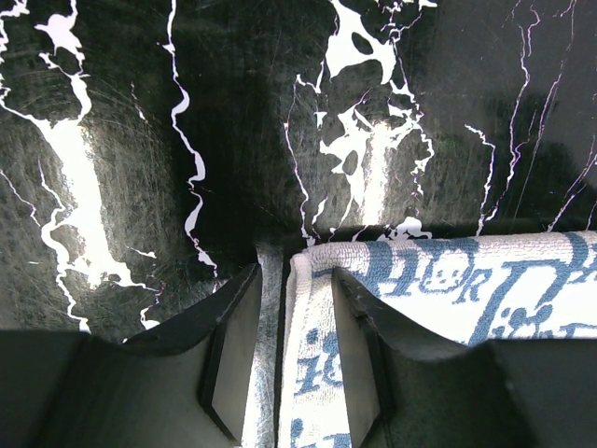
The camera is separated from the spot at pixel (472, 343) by 204 millimeters.
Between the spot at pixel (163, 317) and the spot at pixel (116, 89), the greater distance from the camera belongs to the spot at pixel (163, 317).
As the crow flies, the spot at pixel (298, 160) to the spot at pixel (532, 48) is 108 millimeters.
